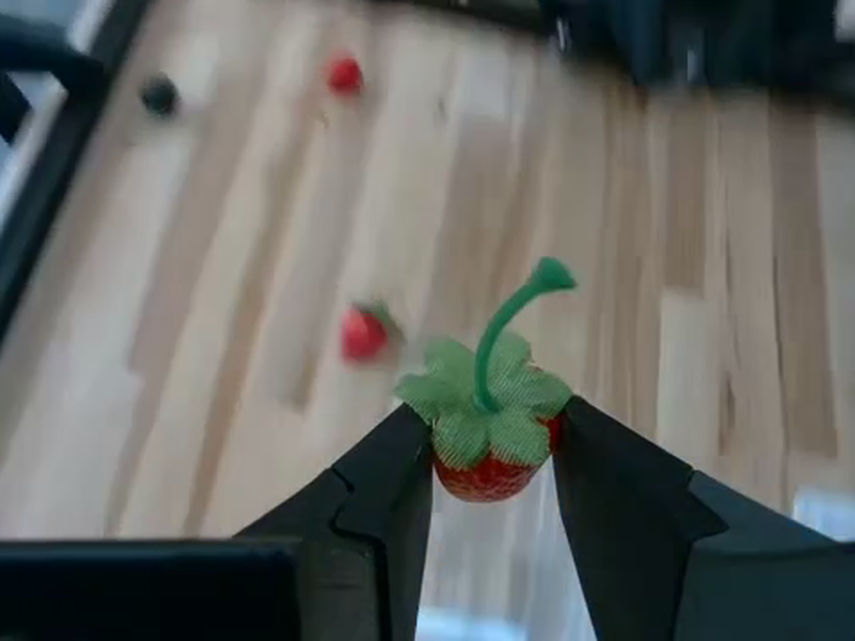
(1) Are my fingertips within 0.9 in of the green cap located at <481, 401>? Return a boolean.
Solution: true
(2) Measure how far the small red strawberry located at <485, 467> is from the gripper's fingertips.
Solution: Estimated at 1.0 cm.
